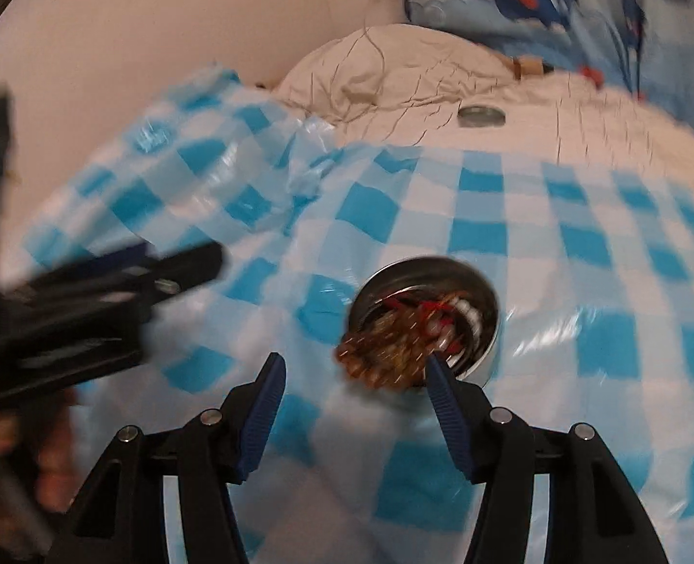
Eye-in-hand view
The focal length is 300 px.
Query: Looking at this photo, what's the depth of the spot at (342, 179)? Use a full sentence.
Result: The depth of the spot at (342, 179) is 309 millimeters.
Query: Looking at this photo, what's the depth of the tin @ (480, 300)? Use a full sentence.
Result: The depth of the tin @ (480, 300) is 179 millimeters.
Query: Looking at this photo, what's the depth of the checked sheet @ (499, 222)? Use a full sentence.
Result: The depth of the checked sheet @ (499, 222) is 266 millimeters.
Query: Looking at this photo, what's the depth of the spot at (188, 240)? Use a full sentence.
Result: The depth of the spot at (188, 240) is 308 millimeters.
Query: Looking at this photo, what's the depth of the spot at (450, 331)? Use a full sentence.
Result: The depth of the spot at (450, 331) is 178 millimeters.
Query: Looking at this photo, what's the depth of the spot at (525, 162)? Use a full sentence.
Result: The depth of the spot at (525, 162) is 337 millimeters.
